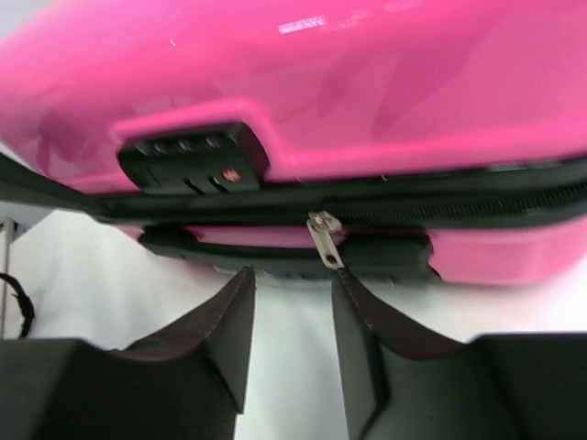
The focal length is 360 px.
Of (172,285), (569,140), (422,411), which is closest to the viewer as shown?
(422,411)

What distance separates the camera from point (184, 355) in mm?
63

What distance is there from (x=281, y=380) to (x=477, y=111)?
21.9cm

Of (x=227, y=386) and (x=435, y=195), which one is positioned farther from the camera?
(x=435, y=195)

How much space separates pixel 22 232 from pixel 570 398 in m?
0.72

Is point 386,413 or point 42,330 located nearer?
point 386,413

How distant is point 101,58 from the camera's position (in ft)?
0.52

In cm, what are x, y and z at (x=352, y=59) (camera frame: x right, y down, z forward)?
(1.8, -5.7, 12.4)

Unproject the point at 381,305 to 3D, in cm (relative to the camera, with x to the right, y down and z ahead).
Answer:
(2.3, 2.3, 10.1)

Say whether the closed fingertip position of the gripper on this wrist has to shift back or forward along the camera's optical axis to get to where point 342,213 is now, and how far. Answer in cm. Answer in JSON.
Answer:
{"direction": "forward", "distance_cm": 3.1}

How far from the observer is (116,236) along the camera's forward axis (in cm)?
45.5

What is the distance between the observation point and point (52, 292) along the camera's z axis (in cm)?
43.8

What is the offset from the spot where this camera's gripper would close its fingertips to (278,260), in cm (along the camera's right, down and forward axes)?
(-1.1, 0.2, 8.5)

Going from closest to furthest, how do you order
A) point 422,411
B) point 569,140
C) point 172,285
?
point 422,411 → point 569,140 → point 172,285

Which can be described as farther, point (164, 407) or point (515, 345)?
point (164, 407)

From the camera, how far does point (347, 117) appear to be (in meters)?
0.14

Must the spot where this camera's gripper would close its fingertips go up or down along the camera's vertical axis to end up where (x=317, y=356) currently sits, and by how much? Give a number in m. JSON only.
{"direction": "down", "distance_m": 0.075}

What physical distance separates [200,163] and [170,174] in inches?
0.89

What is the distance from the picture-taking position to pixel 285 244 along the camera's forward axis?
0.23 metres

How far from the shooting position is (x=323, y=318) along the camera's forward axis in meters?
0.28

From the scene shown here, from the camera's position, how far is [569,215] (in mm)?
151

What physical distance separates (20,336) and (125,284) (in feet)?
0.47

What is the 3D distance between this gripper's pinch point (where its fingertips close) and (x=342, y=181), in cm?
5.1

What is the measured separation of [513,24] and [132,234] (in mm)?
285

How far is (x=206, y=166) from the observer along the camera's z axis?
164 mm

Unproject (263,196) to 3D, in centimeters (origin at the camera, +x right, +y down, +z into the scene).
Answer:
(-1.9, -1.4, 18.4)

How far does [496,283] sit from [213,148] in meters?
0.19
